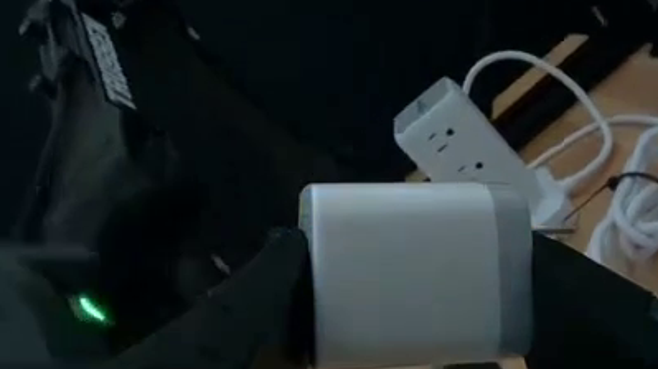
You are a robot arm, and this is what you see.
If the white charger block at <421, 246> and the power strip were slid sideways until both sat on one line of sight from the camera, which would be hidden behind the other, the white charger block at <421, 246> or the power strip?

the power strip

Making a collage where they overlap and the real depth order is kept, which of the power strip or the white charger block at <421, 246> goes in front?

the white charger block

Would the power strip appear on the right or left if this photo were shown unmirrored?

right

Would the test x < width / 2 evaluate to true for the power strip?

no

